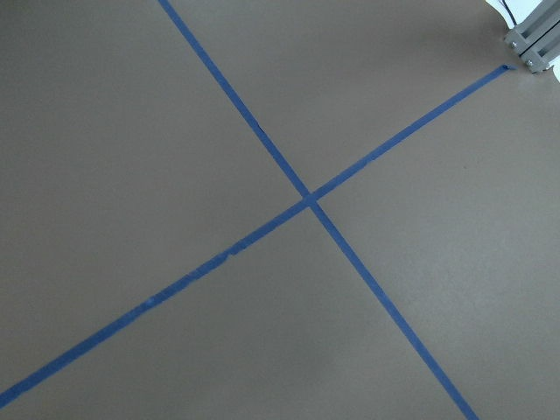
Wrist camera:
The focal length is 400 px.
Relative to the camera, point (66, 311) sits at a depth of 34.6 cm.
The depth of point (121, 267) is 36.7 cm.
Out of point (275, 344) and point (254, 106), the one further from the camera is point (254, 106).
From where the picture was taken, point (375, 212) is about 43.6 cm away.
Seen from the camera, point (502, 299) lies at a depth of 43.4 cm.
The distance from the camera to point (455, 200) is 46.0 cm.
